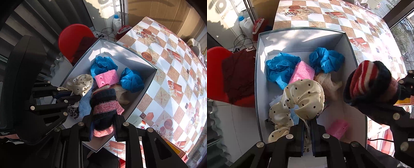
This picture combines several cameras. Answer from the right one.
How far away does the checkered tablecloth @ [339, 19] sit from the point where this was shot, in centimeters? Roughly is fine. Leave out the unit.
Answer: 34
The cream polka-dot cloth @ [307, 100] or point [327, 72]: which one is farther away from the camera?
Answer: point [327, 72]
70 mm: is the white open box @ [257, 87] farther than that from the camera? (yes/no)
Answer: Yes
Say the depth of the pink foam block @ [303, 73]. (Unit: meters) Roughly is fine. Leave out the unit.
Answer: 0.20
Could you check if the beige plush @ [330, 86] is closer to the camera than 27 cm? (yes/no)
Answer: Yes
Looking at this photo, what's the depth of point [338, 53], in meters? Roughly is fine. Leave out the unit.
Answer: 0.22
